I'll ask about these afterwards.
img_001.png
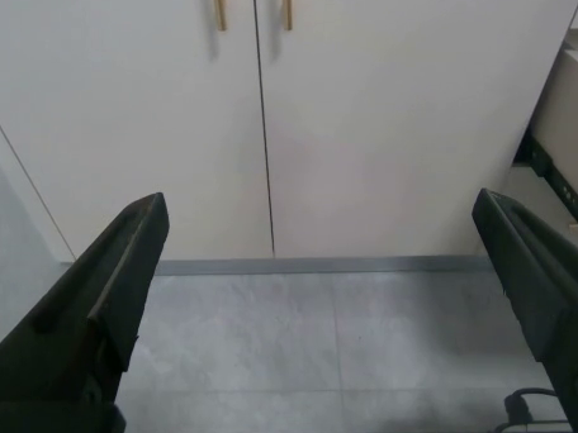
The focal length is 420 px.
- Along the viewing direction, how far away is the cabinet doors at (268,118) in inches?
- 24.8 inches
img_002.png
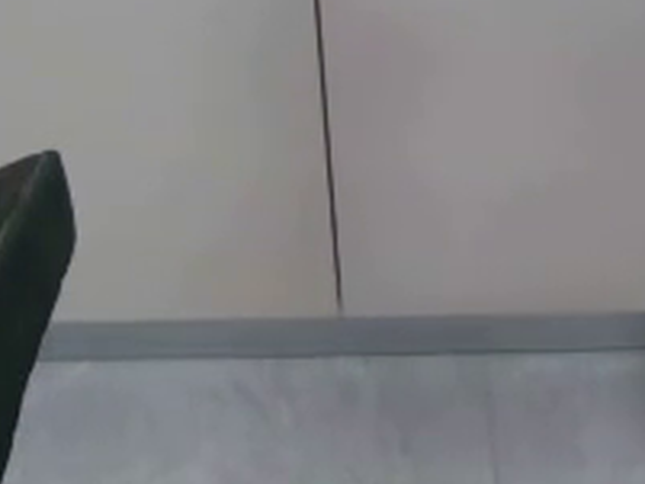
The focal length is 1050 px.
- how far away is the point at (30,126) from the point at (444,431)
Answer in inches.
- 17.3 inches
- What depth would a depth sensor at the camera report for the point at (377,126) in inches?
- 28.3 inches
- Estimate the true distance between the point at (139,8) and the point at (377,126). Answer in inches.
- 7.0 inches
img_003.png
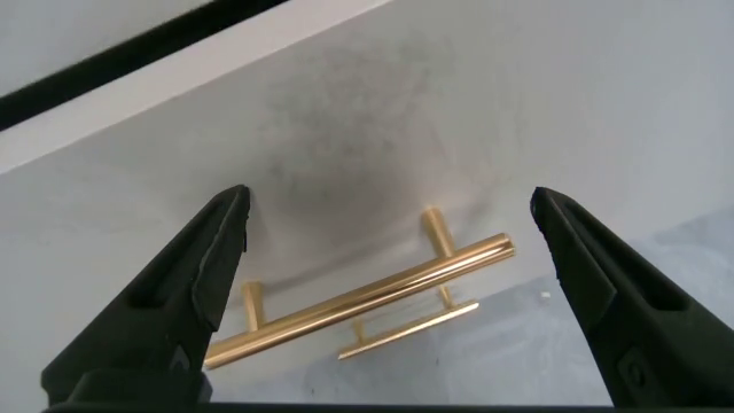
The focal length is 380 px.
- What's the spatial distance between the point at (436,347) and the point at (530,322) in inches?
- 5.5 inches
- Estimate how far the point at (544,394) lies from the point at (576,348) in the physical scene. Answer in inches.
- 3.0 inches
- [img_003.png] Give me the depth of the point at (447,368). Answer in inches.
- 21.5 inches
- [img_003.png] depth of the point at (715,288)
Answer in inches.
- 19.4 inches
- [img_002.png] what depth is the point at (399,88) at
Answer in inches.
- 27.3 inches
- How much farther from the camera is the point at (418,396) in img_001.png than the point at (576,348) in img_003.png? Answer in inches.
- 9.9 inches
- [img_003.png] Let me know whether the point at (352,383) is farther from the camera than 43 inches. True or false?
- False
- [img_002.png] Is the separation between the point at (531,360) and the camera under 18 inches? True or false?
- False
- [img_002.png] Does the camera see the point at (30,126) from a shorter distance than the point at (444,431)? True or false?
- True
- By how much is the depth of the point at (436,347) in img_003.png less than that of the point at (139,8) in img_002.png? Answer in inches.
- 3.5 inches
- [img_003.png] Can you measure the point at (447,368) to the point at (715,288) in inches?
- 14.5 inches
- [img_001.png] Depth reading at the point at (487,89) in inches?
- 23.7 inches
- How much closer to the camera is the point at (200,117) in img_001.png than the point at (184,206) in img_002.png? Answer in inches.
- 5.9 inches
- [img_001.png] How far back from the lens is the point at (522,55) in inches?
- 22.3 inches
